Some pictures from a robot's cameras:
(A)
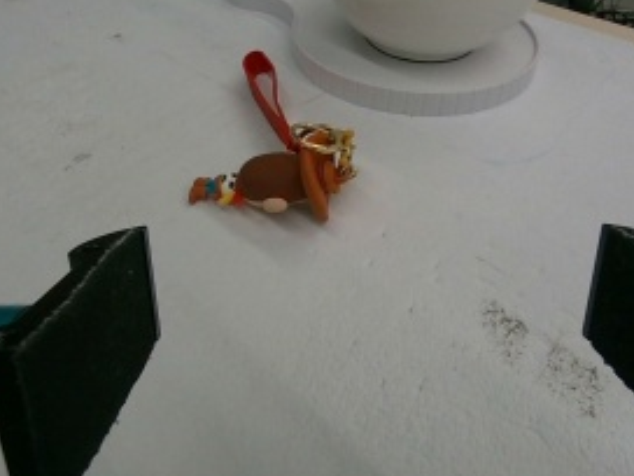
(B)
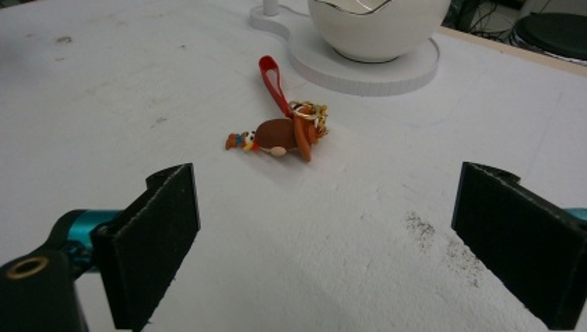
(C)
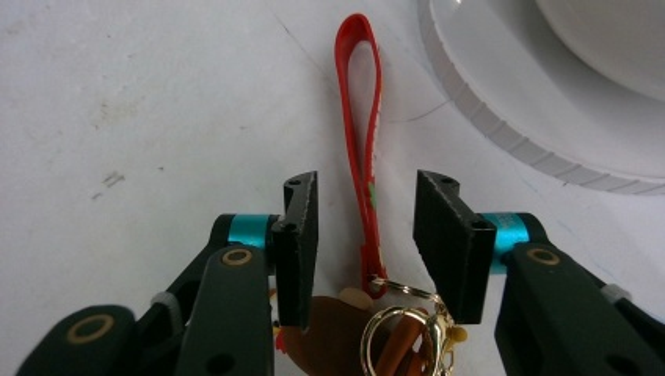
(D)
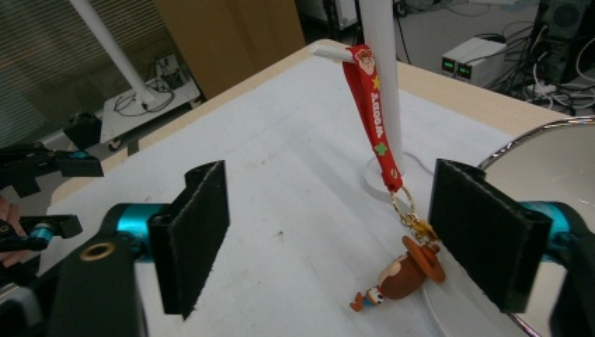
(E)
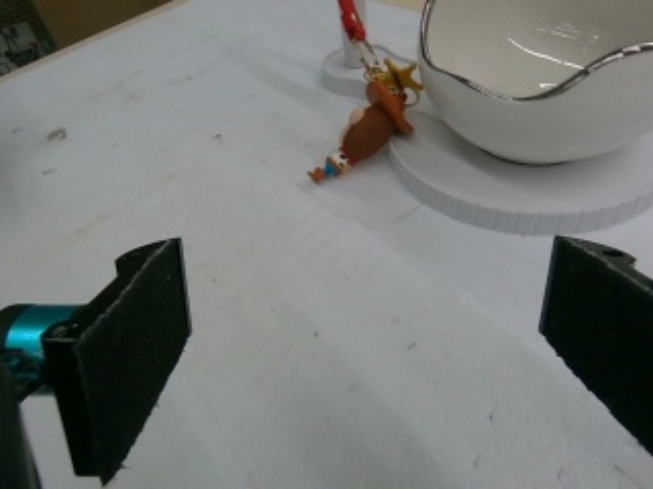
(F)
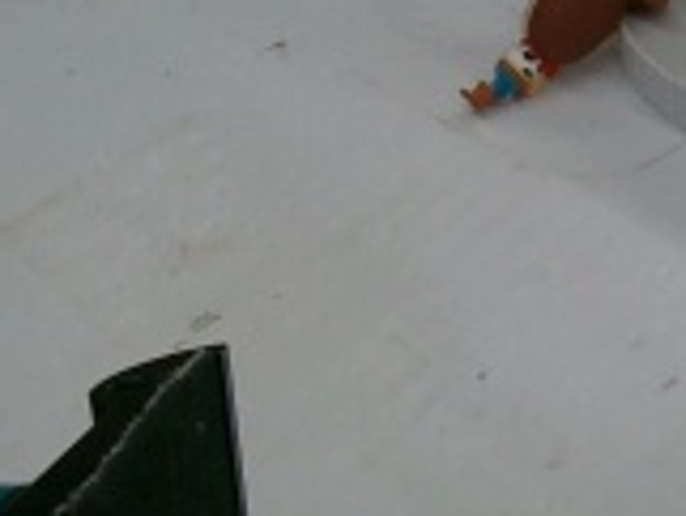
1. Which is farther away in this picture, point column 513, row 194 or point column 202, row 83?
point column 202, row 83
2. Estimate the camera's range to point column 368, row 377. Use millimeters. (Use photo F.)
approx. 228 millimetres
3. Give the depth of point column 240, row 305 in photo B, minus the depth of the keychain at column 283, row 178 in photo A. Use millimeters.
-71 millimetres
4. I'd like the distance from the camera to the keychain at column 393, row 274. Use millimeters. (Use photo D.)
approx. 209 millimetres
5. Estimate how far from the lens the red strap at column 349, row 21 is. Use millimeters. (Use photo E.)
approx. 276 millimetres
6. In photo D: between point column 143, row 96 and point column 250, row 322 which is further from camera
point column 143, row 96
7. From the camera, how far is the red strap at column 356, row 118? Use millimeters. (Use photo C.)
approx. 143 millimetres
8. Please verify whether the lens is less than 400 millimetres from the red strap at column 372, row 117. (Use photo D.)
yep
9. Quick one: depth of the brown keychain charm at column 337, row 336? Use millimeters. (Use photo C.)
approx. 105 millimetres
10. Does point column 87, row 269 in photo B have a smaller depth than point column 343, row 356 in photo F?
yep
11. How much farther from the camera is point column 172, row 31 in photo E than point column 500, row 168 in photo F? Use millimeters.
223 millimetres
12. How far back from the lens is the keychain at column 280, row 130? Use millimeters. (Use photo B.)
approx. 221 millimetres
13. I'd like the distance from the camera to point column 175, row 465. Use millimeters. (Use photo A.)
approx. 160 millimetres
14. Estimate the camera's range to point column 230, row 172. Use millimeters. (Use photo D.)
approx. 394 millimetres
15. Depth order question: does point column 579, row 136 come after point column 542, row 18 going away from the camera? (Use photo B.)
nope
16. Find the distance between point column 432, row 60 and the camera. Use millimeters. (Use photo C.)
approx. 145 millimetres
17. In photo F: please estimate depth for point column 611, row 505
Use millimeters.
approx. 180 millimetres
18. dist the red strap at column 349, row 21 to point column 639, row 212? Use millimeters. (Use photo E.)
approx. 196 millimetres
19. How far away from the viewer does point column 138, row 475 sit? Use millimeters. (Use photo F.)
approx. 83 millimetres
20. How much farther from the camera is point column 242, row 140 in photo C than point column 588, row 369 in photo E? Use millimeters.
57 millimetres
